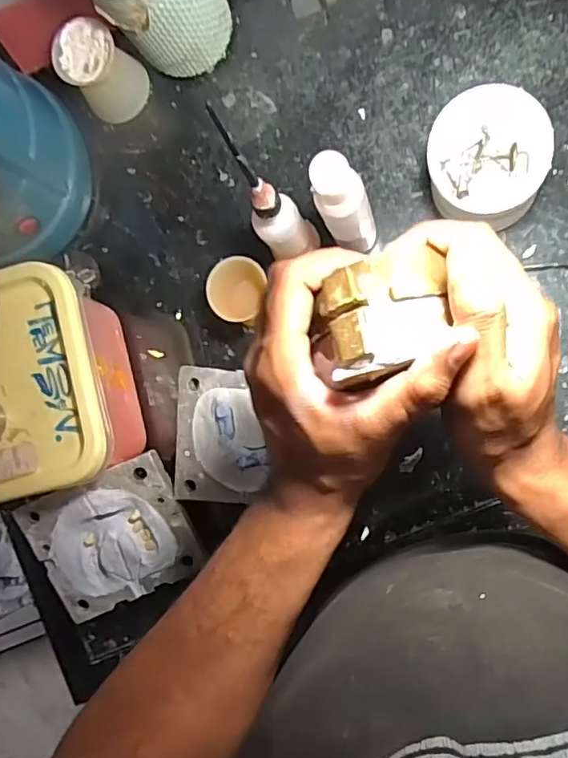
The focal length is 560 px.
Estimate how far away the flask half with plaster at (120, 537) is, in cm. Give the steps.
Edges: (45, 567), (183, 508)
True size ≈ 12.8 cm
Apparent size = sqrt((183 - 45)^2 + (567 - 508)^2) = 150 px
Depth = focal length * true size / apparent size = 560 * 12.8 / 150 = 47.8 cm
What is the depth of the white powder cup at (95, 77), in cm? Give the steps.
Edges: (61, 28), (142, 111)
True size ≈ 10.2 cm
Apparent size = sqrt((142 - 61)^2 + (111 - 28)^2) = 116 px
Depth = focal length * true size / apparent size = 560 * 10.2 / 116 = 49.2 cm
